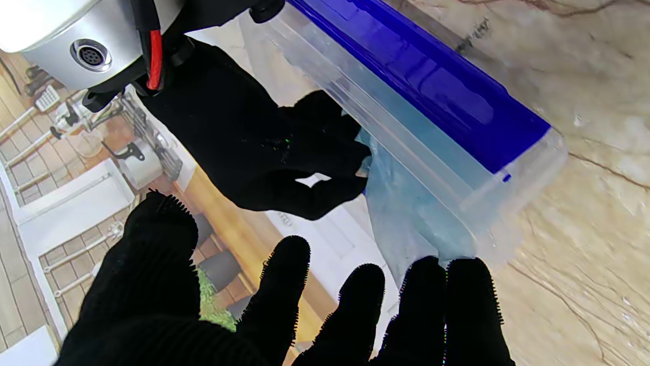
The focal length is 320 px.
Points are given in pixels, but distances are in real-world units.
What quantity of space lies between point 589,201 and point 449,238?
85mm

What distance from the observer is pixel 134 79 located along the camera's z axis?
136 millimetres

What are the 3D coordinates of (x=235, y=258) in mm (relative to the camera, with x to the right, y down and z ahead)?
(-138, 117, 479)

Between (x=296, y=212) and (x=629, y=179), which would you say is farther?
(x=296, y=212)

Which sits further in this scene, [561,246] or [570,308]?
[570,308]

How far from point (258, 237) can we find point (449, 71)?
406 millimetres

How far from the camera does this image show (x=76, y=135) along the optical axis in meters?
0.565

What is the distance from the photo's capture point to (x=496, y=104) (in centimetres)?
14.4

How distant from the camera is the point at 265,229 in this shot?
505 millimetres

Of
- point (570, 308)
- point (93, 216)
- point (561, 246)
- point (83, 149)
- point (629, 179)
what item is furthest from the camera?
point (83, 149)

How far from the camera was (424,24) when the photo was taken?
18.1 centimetres

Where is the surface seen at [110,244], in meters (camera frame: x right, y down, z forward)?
(-0.334, 0.095, 0.471)

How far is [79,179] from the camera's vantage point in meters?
0.535

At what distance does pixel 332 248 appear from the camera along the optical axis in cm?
48.5

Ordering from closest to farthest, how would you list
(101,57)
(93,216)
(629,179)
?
(101,57) → (629,179) → (93,216)

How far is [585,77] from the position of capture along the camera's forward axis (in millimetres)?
132

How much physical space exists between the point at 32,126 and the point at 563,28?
0.773m

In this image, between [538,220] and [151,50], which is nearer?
[151,50]

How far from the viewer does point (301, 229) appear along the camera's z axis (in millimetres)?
502

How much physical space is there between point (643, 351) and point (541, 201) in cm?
11.1

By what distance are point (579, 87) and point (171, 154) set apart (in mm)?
573

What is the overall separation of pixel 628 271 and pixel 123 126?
26.99 inches

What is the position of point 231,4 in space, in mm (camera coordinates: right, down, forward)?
(-39, -73, 135)
